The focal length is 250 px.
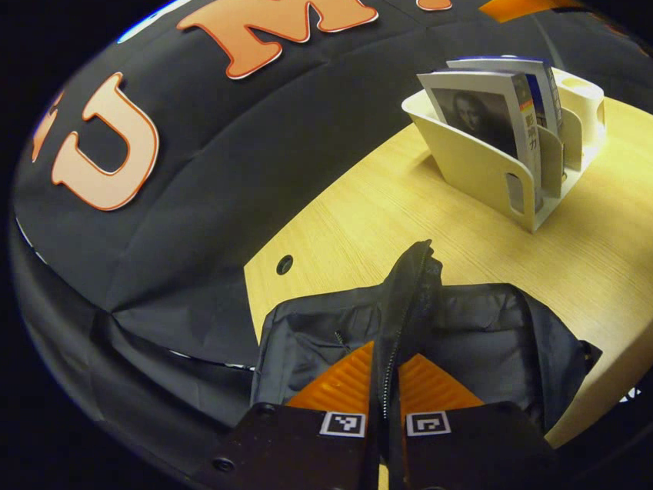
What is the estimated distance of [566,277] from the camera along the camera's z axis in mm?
207

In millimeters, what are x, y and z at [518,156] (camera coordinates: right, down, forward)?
(226, -127, 214)

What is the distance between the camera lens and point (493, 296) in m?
0.243

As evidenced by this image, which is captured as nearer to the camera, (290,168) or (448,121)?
(448,121)

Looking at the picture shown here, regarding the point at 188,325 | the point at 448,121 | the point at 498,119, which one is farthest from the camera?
the point at 188,325

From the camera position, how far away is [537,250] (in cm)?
25.4

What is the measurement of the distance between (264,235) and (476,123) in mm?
605

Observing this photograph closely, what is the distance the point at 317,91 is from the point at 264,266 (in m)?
0.519

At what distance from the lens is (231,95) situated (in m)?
0.393

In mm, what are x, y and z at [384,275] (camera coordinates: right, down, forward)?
(98, 58, 403)

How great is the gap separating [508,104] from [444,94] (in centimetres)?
11.0

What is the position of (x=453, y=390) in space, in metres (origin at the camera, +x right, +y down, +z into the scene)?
(0.050, 0.072, 0.077)

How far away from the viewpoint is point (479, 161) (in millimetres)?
265

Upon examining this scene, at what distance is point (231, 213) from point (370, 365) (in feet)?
1.913

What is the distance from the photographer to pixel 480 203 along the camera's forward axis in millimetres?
359

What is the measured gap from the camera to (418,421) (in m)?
0.058

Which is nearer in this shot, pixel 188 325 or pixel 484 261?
pixel 484 261

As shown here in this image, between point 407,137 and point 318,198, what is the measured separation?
0.314 meters

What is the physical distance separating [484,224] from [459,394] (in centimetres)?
34.6

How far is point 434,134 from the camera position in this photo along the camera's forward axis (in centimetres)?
30.9

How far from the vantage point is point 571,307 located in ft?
0.603

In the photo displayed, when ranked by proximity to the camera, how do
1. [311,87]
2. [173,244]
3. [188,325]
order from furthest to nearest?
1. [188,325]
2. [173,244]
3. [311,87]
